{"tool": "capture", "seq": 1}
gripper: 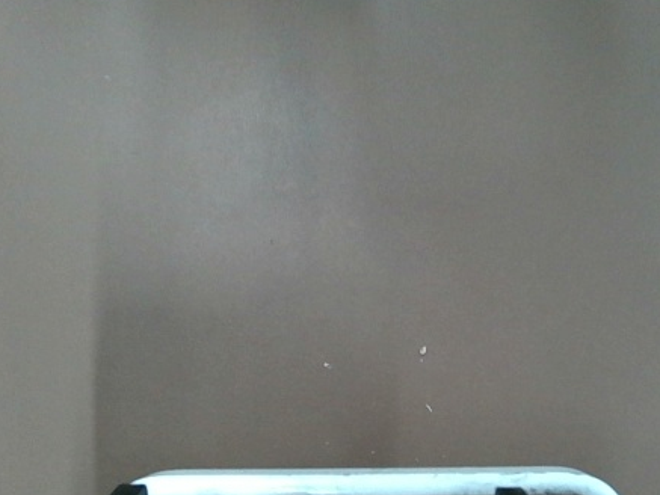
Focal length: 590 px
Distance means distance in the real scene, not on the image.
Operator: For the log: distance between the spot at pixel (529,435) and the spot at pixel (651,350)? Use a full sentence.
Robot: The estimated distance from the spot at pixel (651,350) to the spot at pixel (529,435) is 8.5 cm.
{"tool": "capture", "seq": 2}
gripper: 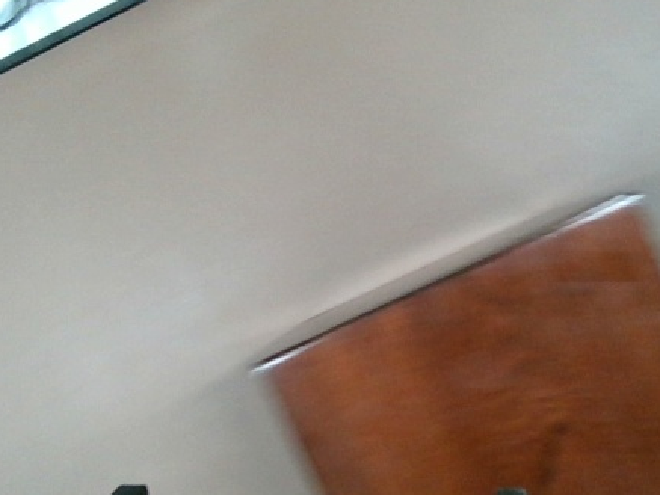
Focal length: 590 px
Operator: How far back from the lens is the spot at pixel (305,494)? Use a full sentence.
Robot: The depth at the spot at pixel (305,494) is 58.1 cm.
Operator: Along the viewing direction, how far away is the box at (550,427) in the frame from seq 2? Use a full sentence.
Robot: From the look of it, the box at (550,427) in the frame from seq 2 is 35.3 cm from the camera.
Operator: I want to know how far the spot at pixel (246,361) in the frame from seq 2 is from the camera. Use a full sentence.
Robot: Seen from the camera, the spot at pixel (246,361) in the frame from seq 2 lies at a depth of 58.7 cm.
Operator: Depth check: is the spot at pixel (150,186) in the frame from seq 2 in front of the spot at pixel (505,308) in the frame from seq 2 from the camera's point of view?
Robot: No
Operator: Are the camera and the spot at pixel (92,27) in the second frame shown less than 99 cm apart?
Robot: Yes
